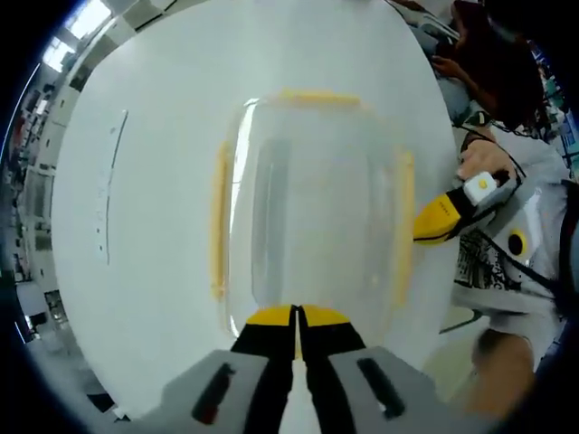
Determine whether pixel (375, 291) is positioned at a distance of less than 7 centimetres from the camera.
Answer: no
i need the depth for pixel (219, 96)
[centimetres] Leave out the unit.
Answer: 20.0
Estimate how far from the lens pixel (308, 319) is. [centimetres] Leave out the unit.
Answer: 7.9
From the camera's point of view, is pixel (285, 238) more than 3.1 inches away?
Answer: yes
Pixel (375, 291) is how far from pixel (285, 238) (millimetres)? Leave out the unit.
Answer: 116
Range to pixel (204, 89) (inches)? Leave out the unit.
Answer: 8.0
